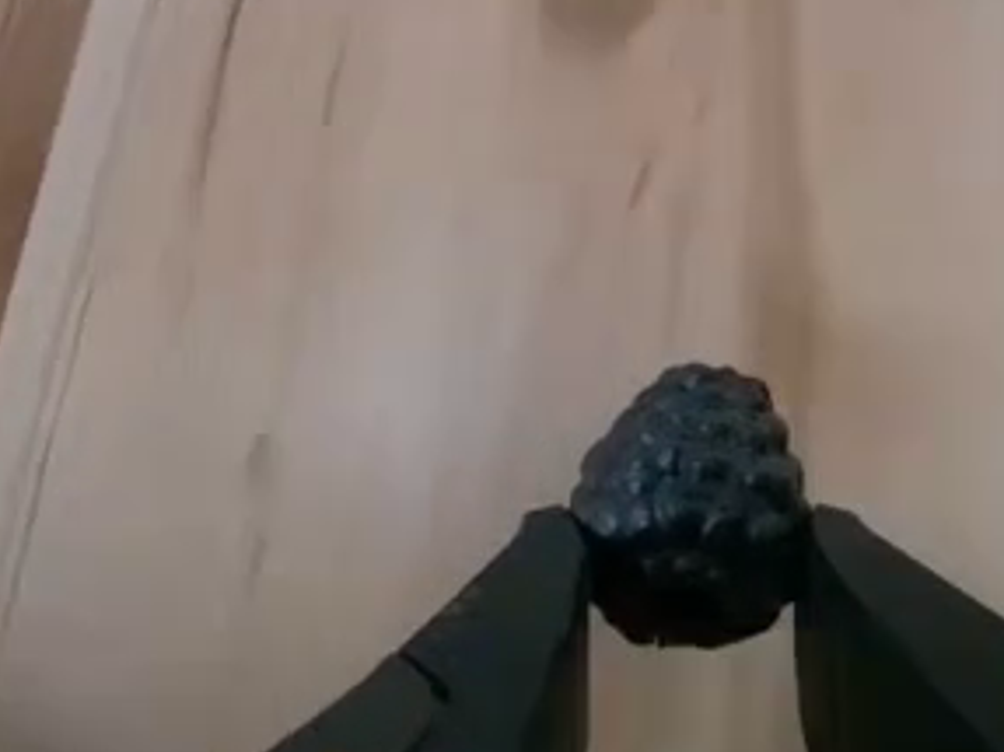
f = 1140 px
Input: Am I right that the bumpy dark berry near (x=687, y=501) is wider than 40 millimetres? (yes/no)
Output: No.
Input: Tell me the distance from the viewpoint to the bumpy dark berry near (x=687, y=501).
Output: Approximately 102 millimetres.
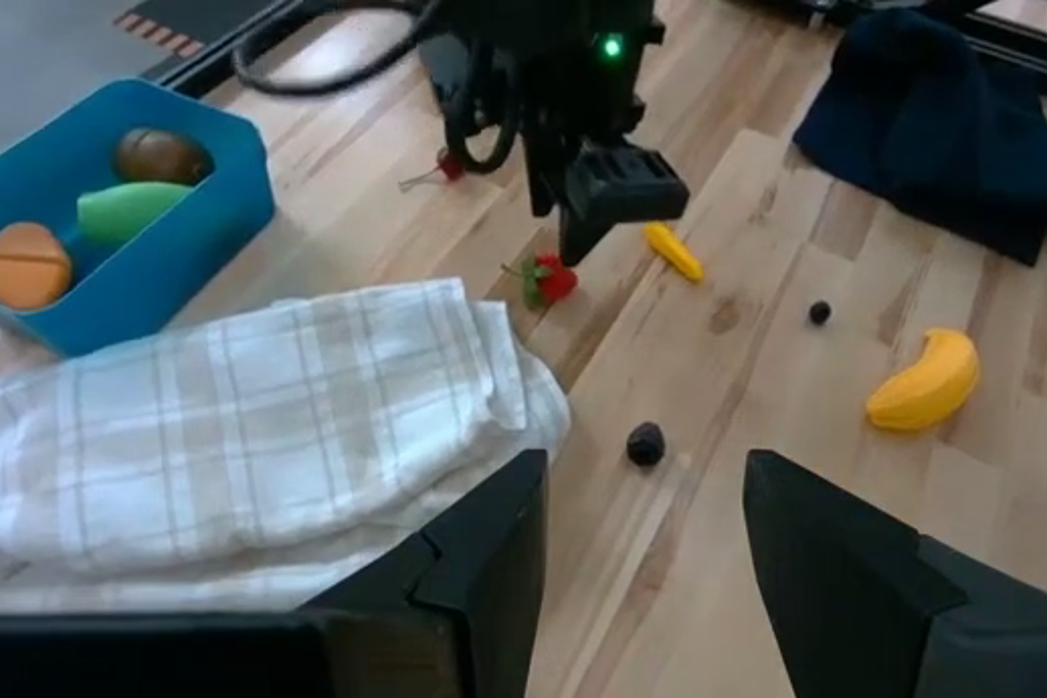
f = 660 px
Input: Am I right that the banana near (x=924, y=393) is wider than 20 millimetres? (yes/no)
Output: Yes.
Input: Tell me the distance from the viewpoint to the banana near (x=924, y=393).
Output: Approximately 400 millimetres.
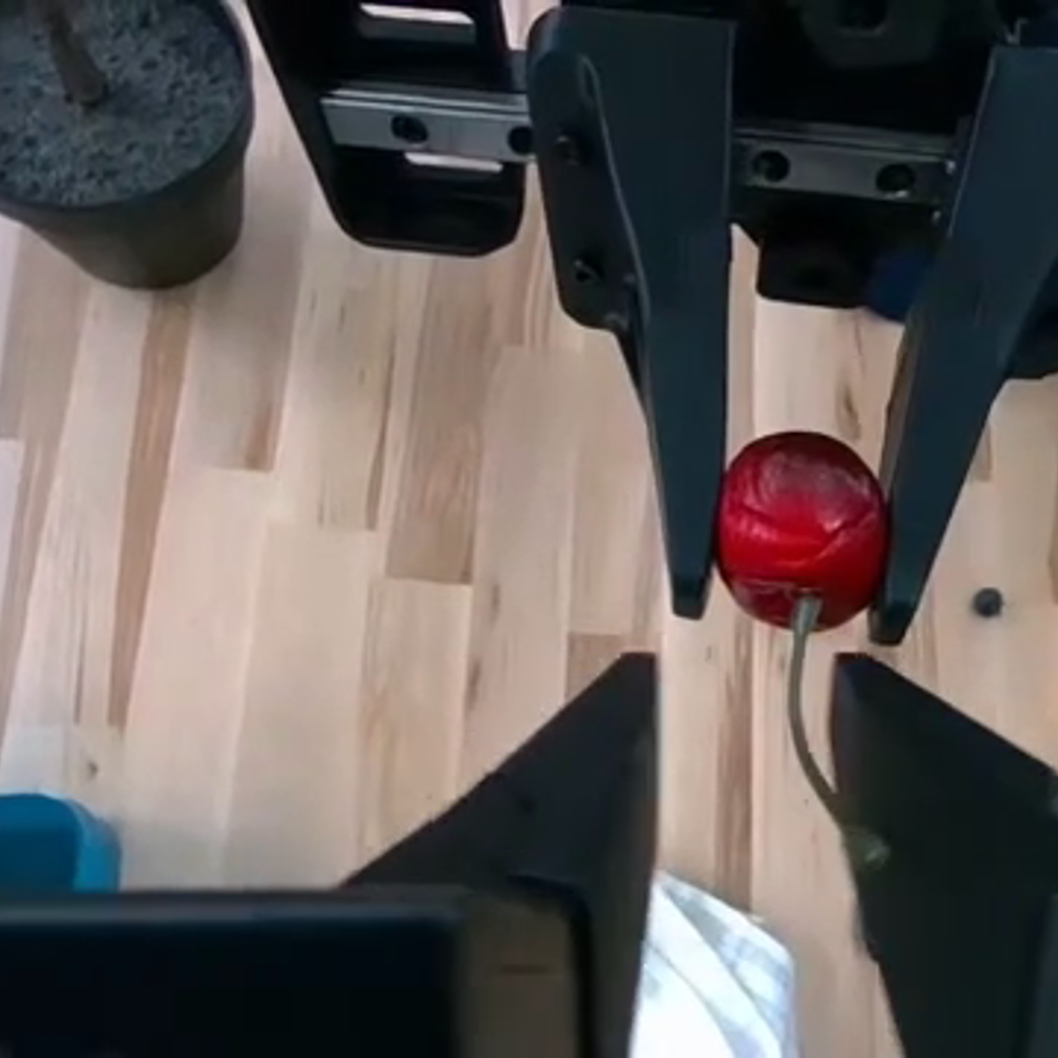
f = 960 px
Input: Am I right that the red cherry is wider than 30 millimetres? (yes/no)
Output: No.
Input: Tell me the distance from the viewpoint to the red cherry.
Output: Approximately 109 millimetres.
